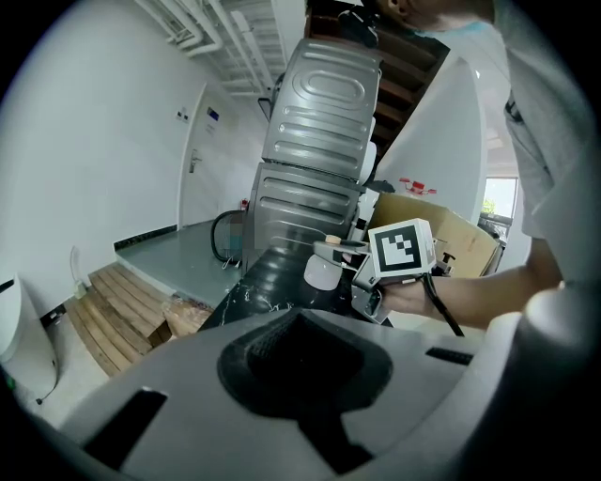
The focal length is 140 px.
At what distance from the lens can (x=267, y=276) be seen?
0.277 meters

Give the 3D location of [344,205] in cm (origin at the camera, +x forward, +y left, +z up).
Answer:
(65.1, -20.8, 16.3)

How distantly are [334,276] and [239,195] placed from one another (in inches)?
140.45

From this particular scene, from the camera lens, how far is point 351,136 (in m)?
0.556

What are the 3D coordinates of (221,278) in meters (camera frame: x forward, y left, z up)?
(1.062, 0.654, -0.323)

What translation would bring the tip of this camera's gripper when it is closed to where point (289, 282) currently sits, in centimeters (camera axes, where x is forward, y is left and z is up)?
(17.0, 3.0, -3.3)

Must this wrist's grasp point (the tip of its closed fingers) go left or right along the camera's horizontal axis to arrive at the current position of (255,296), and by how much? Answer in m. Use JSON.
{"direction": "left", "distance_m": 0.080}

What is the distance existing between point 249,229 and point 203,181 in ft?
6.661

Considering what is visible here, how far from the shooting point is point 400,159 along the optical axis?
4.885ft

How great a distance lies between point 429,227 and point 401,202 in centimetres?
58.1

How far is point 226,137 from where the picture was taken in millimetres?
2105

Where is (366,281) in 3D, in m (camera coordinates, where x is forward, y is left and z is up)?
(0.183, -0.092, -0.058)

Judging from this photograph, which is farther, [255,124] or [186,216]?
[255,124]

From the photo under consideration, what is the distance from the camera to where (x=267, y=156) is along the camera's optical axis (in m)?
0.597

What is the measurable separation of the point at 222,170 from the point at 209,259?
6.327 feet

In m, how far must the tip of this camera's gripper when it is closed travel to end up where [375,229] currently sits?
0.128

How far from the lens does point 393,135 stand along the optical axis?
1.407 meters

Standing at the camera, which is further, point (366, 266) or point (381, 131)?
point (381, 131)

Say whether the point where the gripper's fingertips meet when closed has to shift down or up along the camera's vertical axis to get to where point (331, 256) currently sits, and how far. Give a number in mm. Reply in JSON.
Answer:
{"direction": "up", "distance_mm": 25}

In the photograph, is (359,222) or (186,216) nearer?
(359,222)

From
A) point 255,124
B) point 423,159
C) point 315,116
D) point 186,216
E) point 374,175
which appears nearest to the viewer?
point 315,116

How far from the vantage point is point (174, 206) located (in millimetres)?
1526

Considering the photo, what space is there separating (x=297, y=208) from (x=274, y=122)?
427 mm

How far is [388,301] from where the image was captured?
7.39 inches

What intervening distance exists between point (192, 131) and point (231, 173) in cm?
130.3

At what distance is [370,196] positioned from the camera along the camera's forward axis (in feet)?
4.001

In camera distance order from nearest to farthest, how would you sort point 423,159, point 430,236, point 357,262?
point 430,236 → point 357,262 → point 423,159
